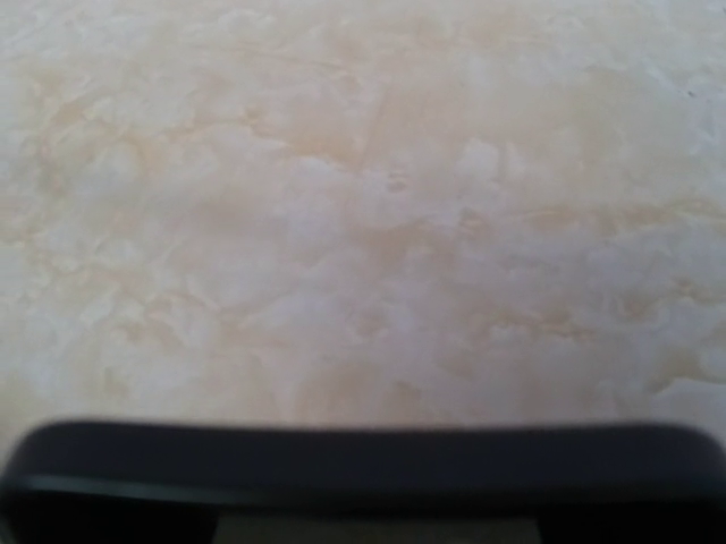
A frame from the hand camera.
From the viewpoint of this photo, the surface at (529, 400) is 16.7 cm away.
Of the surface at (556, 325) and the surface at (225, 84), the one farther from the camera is the surface at (225, 84).
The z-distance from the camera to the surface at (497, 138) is 20.4 cm.
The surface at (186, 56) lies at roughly 23.1 cm from the camera.
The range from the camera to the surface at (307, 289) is 18.6 cm.
